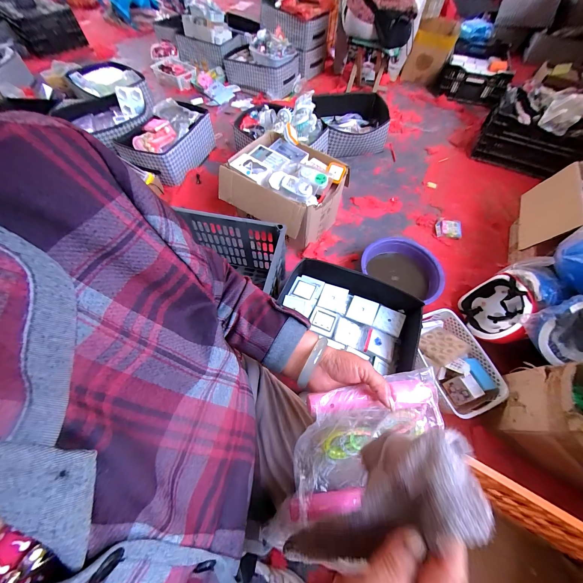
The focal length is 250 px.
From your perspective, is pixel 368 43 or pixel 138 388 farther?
pixel 368 43

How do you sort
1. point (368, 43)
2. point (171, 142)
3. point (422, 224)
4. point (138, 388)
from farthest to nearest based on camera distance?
1. point (368, 43)
2. point (171, 142)
3. point (422, 224)
4. point (138, 388)

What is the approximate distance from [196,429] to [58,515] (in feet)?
0.311

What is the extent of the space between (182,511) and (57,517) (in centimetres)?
9.4

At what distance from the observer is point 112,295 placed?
0.548 feet

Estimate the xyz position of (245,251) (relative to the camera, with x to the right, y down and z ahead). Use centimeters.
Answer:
(-17.0, -14.6, 90.9)

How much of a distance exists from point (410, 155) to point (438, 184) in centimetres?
25.6

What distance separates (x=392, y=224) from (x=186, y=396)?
45.57 inches

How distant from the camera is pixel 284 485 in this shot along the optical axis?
1.043 ft

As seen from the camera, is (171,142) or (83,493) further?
(171,142)

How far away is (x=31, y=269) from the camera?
12.7 cm

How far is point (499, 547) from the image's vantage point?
67.7 centimetres

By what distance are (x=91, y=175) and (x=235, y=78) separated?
2528mm

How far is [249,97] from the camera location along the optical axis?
1764mm

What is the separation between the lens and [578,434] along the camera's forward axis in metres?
0.505

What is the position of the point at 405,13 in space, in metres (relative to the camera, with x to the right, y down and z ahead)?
(0.581, -1.410, 1.263)

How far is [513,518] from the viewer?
565 mm

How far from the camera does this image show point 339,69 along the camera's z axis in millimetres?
1912

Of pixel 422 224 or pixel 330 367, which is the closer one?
pixel 330 367

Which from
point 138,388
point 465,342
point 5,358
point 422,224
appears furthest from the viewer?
point 422,224

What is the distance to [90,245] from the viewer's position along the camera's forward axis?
15.6 centimetres

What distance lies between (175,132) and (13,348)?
61.22 inches

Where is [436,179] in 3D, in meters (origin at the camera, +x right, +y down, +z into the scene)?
(0.770, -0.593, 1.320)
